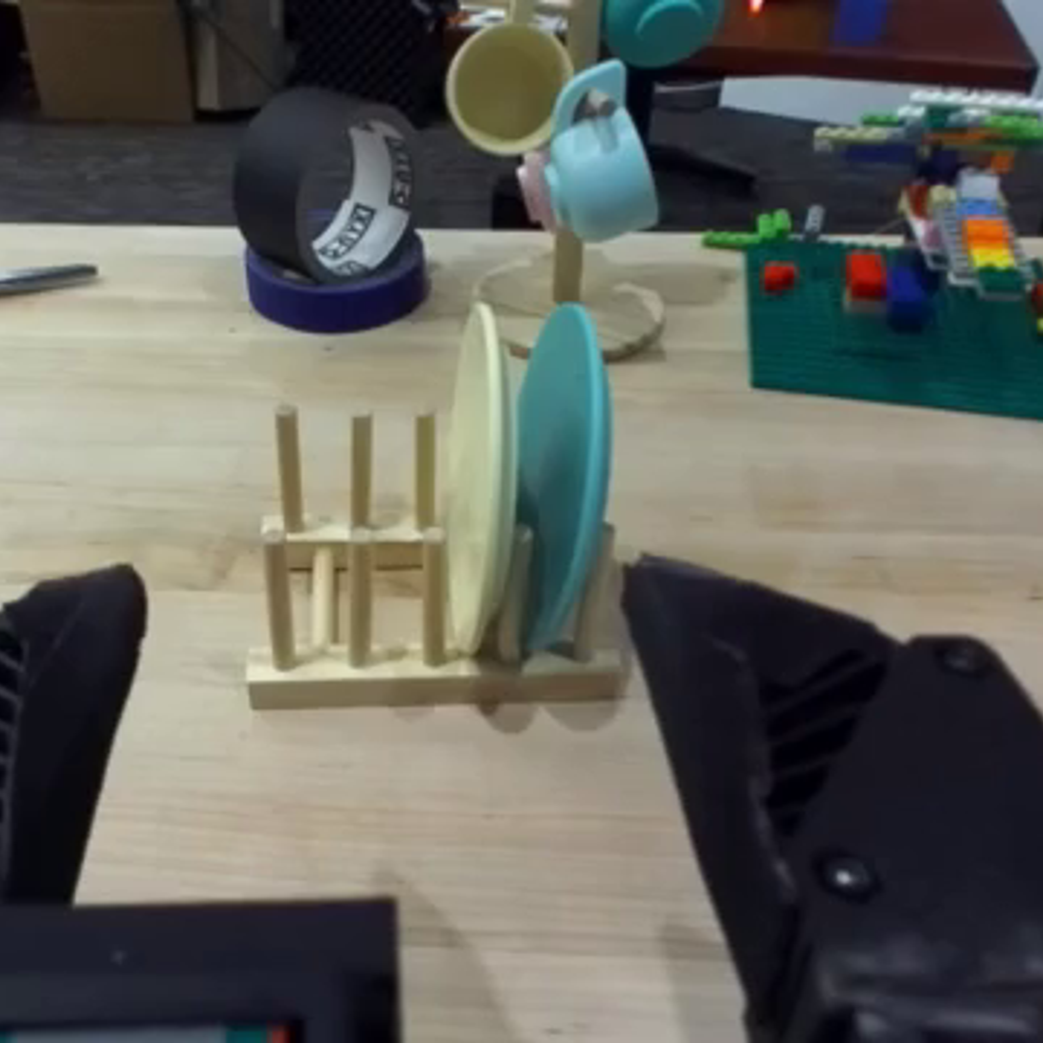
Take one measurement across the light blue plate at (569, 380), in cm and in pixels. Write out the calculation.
Actual span ≈ 10.6 cm
Opposite edges: (563, 305), (563, 630)
Span in pixels = 630 - 305 = 325 px
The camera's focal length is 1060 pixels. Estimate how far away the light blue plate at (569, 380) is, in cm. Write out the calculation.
Distance from the camera = focal length * actual span / span in pixels = 1060 * 10.6 / 325 = 34.6 cm
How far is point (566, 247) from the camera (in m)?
0.519
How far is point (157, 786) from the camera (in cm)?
33.8
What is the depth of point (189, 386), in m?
0.513
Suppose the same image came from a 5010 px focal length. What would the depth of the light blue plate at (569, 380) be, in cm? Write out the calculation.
Distance from the camera = focal length * actual span / span in pixels = 5010 * 10.6 / 325 = 163.4 cm
